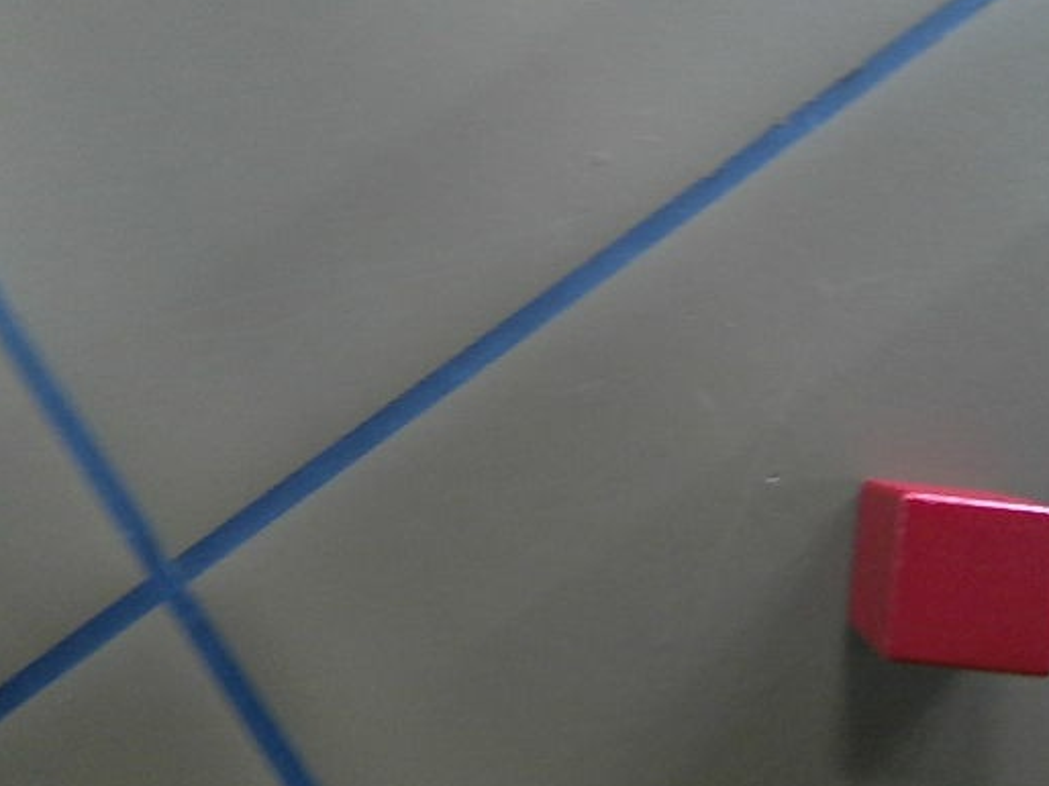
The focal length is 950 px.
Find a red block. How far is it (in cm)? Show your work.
Pixel: (958, 566)
Edge pixels: (948, 664), (966, 491)
Span in the image = √((966 - 948)² + (664 - 491)²) = 174 px
True span ≈ 5.0 cm
Depth = focal length × true span / span in the image = 950 × 5.0 / 174 = 27.3 cm
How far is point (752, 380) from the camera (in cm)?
33.5
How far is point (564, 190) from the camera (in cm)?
34.3
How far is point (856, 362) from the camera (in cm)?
33.6
